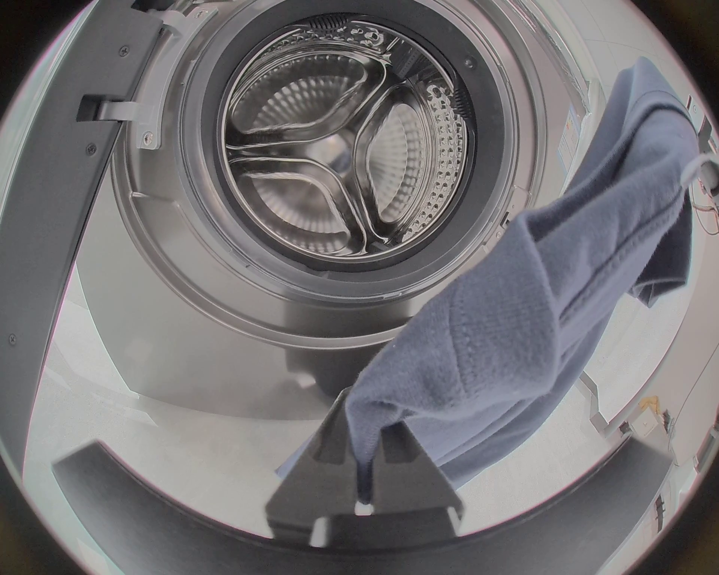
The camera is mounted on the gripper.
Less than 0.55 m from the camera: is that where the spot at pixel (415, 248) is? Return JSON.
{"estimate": true}
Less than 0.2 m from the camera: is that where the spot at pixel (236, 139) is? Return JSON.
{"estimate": false}
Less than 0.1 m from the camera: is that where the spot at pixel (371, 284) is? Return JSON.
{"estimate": false}
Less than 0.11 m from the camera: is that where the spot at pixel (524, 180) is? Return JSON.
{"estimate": false}
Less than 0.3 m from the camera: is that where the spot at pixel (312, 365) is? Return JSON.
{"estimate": true}
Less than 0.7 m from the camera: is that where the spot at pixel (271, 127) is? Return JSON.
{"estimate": true}
